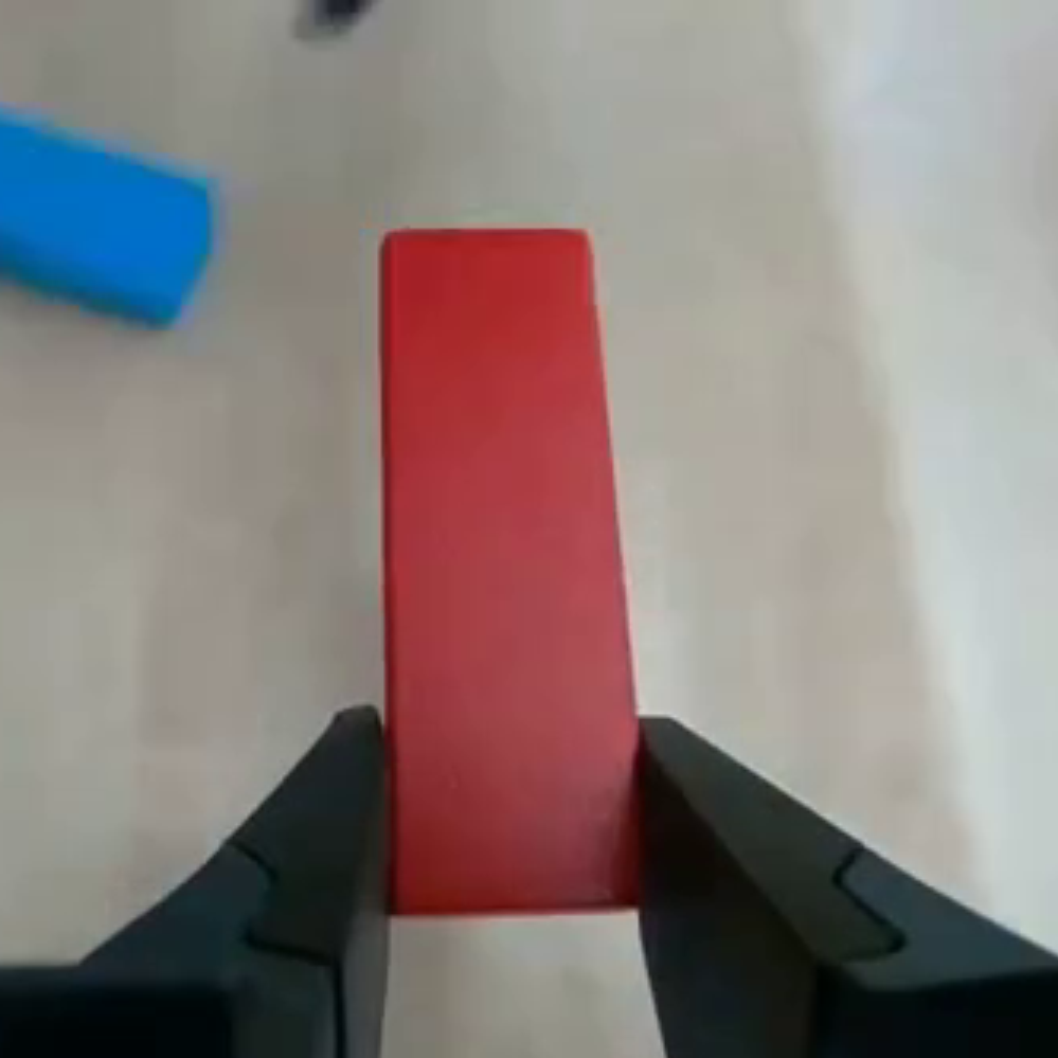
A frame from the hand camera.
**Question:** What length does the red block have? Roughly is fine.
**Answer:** Measured along its longest side, the red block is about 7 cm.

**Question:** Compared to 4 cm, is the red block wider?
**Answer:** No.

